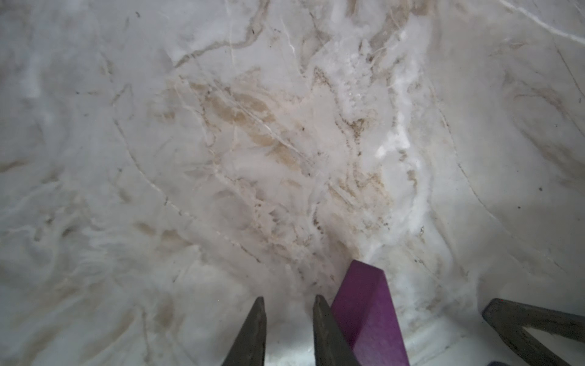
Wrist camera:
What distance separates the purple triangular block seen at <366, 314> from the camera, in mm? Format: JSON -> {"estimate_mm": 85}
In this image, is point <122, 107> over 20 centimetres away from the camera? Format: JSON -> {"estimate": false}
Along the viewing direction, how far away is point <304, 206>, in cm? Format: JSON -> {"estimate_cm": 11.5}
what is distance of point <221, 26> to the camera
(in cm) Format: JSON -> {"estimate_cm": 12.2}
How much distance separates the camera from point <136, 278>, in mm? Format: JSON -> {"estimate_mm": 98}
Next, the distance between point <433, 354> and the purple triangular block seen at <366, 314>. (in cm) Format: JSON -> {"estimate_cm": 6.9}
